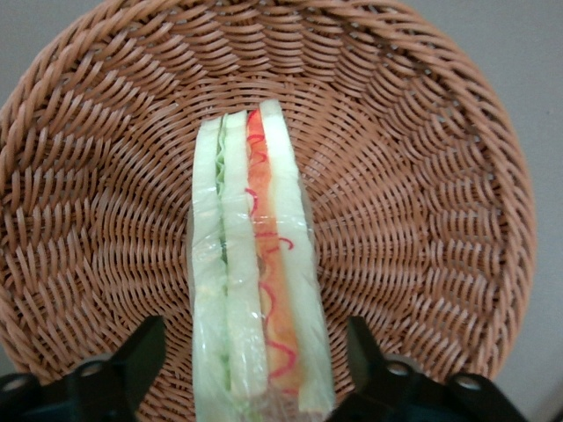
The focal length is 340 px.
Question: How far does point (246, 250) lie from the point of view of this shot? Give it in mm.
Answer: 135 millimetres

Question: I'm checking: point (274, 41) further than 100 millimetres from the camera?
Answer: Yes

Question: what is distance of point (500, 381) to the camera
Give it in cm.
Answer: 25.6 centimetres

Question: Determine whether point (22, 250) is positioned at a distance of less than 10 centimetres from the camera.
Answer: No

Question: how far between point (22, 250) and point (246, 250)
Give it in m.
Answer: 0.143 metres

